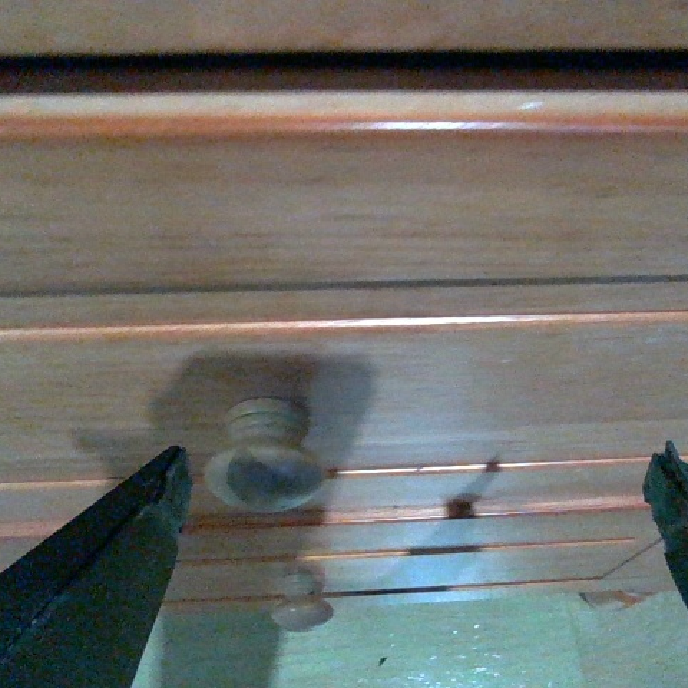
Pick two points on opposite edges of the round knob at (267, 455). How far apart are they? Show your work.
Physical span: about 1.8 cm
Edge pixels: (217, 455), (313, 455)
Span in the image = 313 - 217 = 96 px
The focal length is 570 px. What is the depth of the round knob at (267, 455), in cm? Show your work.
Distance = focal length * physical span / span in the image = 570 * 1.8 / 96 = 10.7 cm
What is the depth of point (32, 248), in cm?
7.3
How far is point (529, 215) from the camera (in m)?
0.074
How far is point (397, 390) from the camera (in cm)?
10.9
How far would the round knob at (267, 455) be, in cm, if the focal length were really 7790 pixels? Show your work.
Distance = focal length * physical span / span in the image = 7790 * 1.8 / 96 = 146.1 cm
